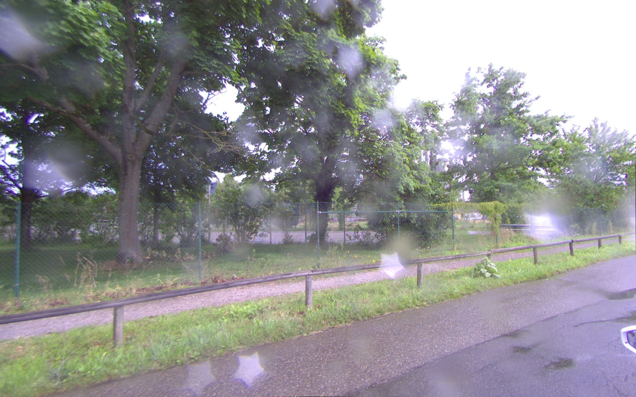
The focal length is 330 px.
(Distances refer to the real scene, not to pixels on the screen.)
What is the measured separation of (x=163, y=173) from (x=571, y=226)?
25043mm

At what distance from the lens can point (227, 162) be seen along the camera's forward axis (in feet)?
52.7

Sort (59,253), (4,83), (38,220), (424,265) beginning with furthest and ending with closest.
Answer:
(38,220) → (59,253) → (424,265) → (4,83)

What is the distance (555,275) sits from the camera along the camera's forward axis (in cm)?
838

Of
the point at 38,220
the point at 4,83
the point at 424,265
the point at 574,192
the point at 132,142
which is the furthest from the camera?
the point at 38,220

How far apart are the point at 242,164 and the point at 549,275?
13128 millimetres

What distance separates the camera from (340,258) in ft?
35.2

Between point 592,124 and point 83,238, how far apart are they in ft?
146

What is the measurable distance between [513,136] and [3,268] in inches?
893

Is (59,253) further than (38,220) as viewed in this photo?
No

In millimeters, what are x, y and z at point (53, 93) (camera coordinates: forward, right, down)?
(5626, -4598, -1781)

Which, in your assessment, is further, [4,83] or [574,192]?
[574,192]

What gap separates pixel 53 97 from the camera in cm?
558

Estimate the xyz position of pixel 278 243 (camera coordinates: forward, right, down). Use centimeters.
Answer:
(1714, -219, 216)

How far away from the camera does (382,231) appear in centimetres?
1497

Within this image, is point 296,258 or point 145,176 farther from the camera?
point 145,176

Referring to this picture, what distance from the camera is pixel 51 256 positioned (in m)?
13.7

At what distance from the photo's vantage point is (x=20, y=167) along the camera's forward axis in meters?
19.8

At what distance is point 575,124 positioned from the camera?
95.9ft

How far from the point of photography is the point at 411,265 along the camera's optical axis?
8806 millimetres

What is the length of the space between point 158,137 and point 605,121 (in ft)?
118

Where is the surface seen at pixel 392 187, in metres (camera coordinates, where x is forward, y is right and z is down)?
(13.19, 2.90, -0.54)

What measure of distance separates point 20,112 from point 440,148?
25.5m
